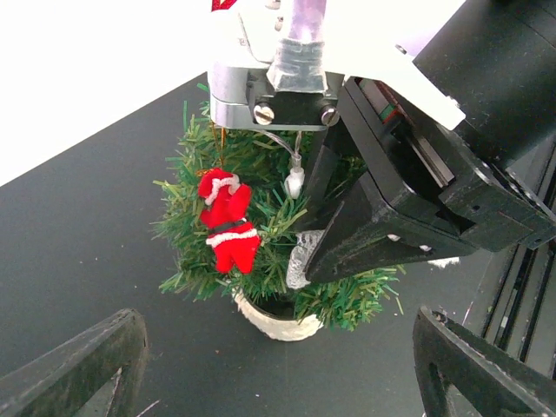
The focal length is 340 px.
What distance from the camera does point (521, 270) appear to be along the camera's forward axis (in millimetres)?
422

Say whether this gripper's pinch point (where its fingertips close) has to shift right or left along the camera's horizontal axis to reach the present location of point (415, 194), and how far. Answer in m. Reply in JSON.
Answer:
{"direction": "right", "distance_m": 0.044}

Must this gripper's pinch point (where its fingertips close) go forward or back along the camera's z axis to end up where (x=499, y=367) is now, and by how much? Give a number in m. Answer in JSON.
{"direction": "back", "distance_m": 0.035}

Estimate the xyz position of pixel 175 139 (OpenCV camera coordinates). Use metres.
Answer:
(-0.193, -0.134, 0.633)

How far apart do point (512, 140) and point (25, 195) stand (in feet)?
2.155

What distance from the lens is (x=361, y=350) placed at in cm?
36.0

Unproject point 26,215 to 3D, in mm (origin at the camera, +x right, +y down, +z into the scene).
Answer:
(-390, 5, 520)

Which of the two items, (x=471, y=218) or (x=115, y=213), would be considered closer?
(x=471, y=218)

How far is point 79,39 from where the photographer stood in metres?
0.572

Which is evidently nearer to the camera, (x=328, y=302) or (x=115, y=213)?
(x=328, y=302)

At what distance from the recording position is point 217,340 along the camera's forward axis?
0.374 m

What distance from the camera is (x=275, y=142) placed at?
190mm

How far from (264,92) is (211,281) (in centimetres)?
18.2

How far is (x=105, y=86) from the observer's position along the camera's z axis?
2.115 feet

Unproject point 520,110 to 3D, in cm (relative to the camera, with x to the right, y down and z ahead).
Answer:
(7.8, -3.3, 10.9)

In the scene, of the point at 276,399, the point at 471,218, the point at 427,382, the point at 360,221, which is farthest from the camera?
the point at 276,399

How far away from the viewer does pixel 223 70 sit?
89mm

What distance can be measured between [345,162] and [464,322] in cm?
30.6

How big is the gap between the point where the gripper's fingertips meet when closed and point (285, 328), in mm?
247

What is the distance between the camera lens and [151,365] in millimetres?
360

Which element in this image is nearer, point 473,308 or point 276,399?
point 276,399

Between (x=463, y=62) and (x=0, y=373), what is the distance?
1.610ft

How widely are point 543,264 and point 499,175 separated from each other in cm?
40.0

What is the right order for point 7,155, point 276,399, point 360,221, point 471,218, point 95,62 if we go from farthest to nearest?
point 95,62 > point 7,155 > point 276,399 > point 360,221 > point 471,218

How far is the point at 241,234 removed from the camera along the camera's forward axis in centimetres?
17.4

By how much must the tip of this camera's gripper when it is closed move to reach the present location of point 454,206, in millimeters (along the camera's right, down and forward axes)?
(52, -35, 6)

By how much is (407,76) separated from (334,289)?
0.436 ft
